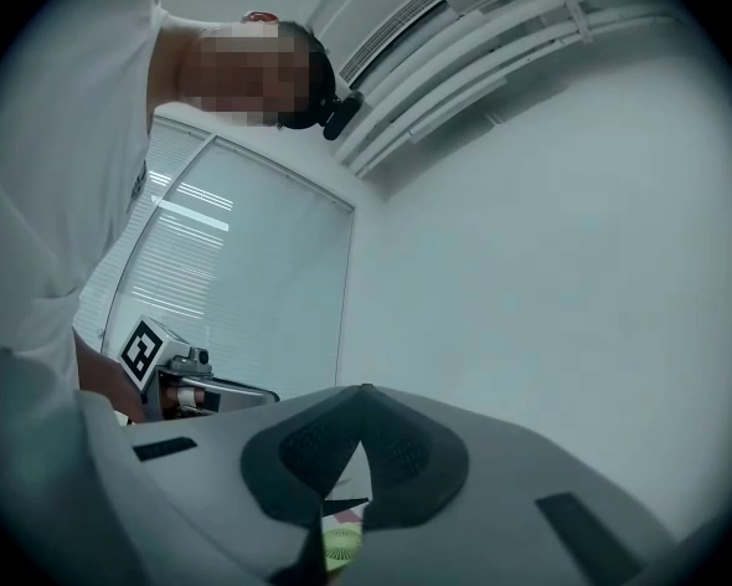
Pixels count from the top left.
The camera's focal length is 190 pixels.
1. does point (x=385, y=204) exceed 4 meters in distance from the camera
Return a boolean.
false
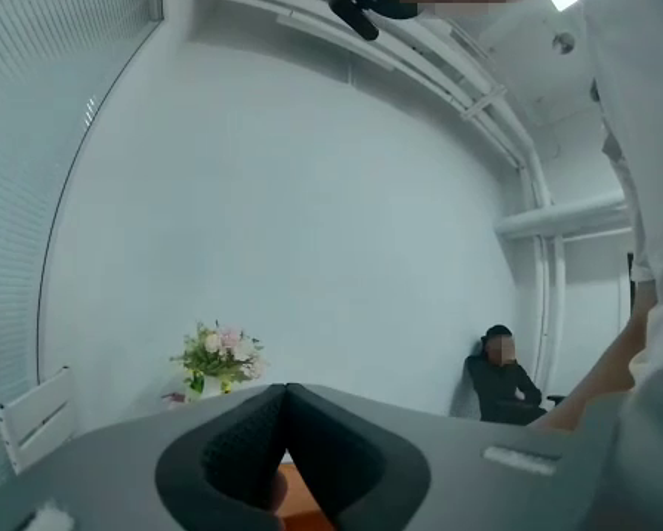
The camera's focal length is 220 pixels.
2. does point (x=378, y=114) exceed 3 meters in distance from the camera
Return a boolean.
false
